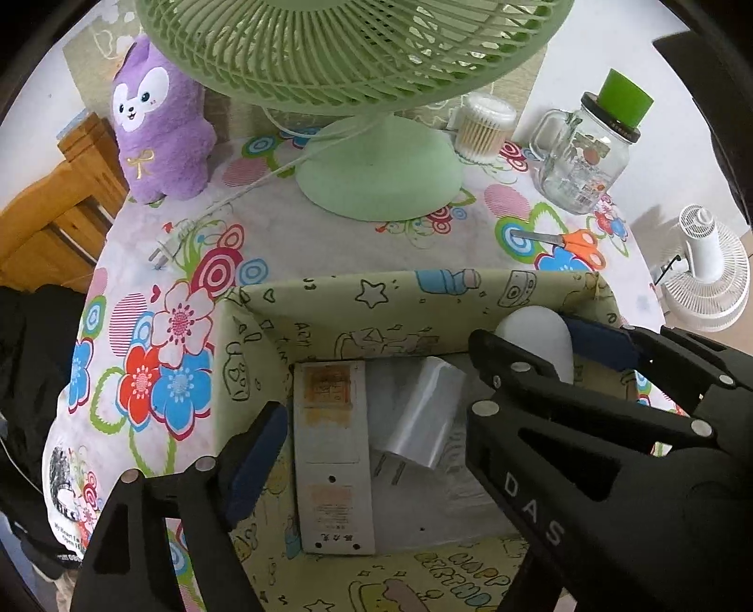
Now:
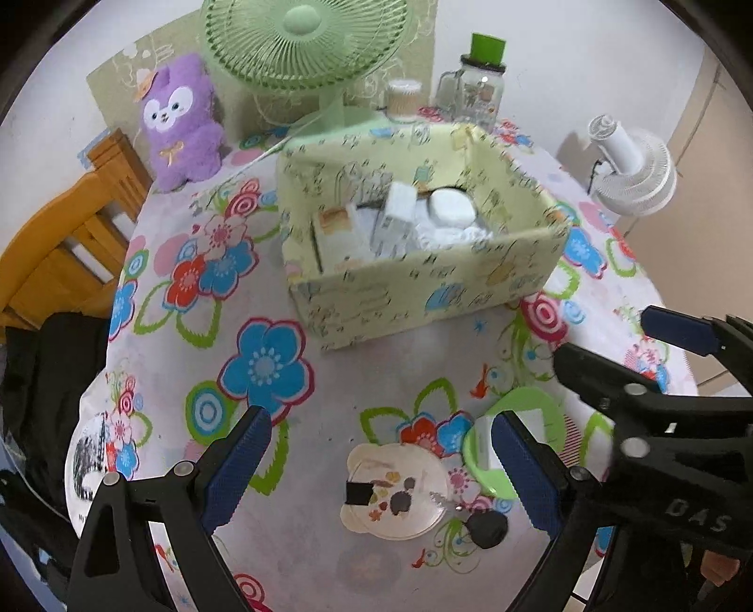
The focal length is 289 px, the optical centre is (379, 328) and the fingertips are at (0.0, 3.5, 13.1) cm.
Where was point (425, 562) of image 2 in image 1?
out of view
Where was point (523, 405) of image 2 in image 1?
out of view
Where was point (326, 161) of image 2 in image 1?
[314, 322]
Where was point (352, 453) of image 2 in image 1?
out of view
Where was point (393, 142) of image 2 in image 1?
[461, 301]
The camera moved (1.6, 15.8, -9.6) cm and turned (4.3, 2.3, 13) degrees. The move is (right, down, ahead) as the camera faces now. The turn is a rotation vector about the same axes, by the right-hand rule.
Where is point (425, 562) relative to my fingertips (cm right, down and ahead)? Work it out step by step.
In image 1: out of view, so can't triangulate
Depth ≈ 16.0 cm
Right of the camera ≈ 3.4 cm
Down from the camera ≈ 17.3 cm
Offset = (right, down, depth) - fingertips = (3.4, 17.3, 16.0) - (0.0, 3.5, 13.1) = (3.4, 13.8, 2.9) cm
If I closed now, would that point be between the fingertips? no
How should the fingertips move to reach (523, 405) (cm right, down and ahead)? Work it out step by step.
In image 1: out of view, so can't triangulate
Depth ≈ 20.3 cm
Right of the camera ≈ 11.4 cm
Down from the camera ≈ 6.1 cm
Offset = (right, down, depth) - fingertips = (11.4, 6.1, 20.3) - (0.0, 3.5, 13.1) = (11.4, 2.6, 7.2) cm
If I closed now, would that point be between the fingertips? no
